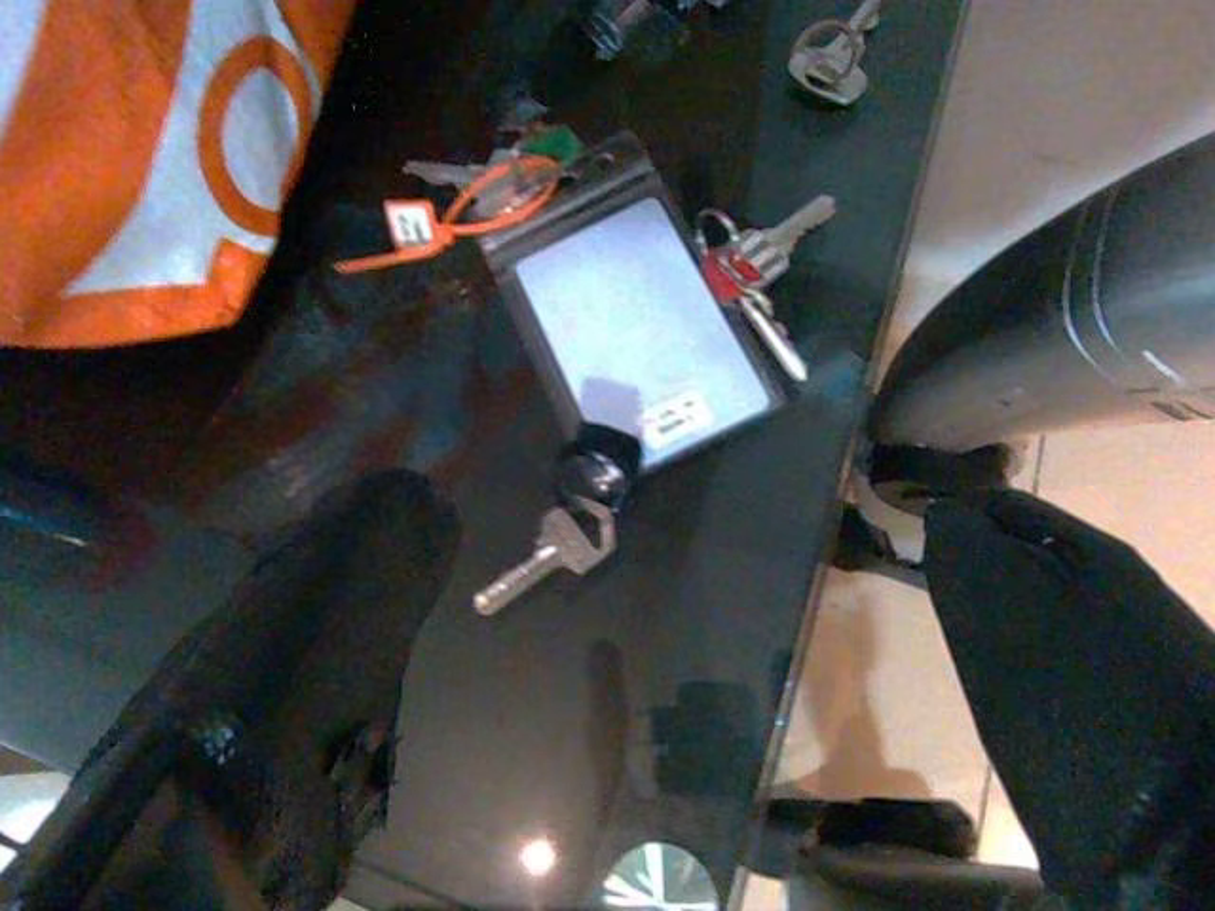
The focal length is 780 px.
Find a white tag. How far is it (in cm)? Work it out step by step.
Pixel: (669, 422)
Edge pixels: (642, 434), (706, 405)
Apparent size = √((706 - 642)² + (434 - 405)²) = 70 px
True size ≈ 2.2 cm
Distance = focal length · true size / apparent size = 780 · 2.2 / 70 = 24.5 cm
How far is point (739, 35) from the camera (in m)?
0.28
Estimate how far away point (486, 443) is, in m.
0.25
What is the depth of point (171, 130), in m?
0.22
